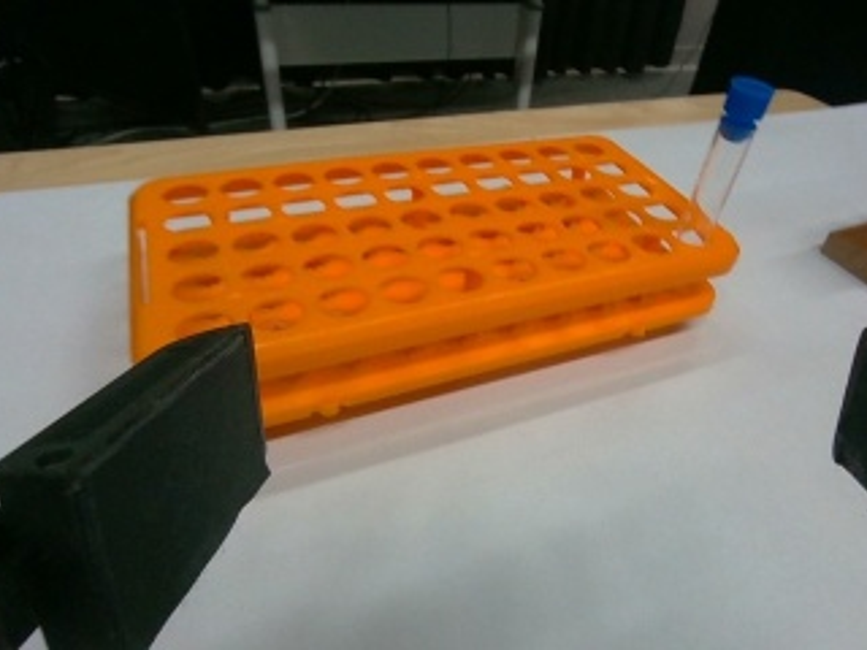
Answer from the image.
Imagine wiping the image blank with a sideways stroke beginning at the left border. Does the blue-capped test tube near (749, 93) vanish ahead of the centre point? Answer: no
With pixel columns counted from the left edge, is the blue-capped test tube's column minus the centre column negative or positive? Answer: positive
